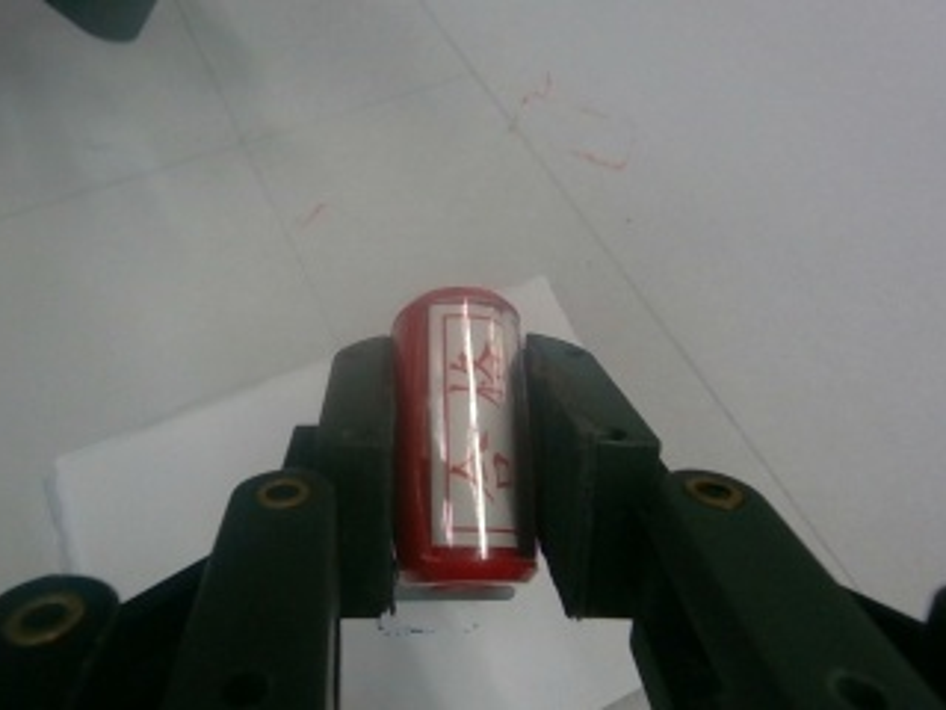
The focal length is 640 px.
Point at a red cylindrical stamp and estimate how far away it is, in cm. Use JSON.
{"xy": [465, 542], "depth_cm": 8.7}
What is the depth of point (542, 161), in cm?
22.3
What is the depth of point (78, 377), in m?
0.18
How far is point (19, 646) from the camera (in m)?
0.05
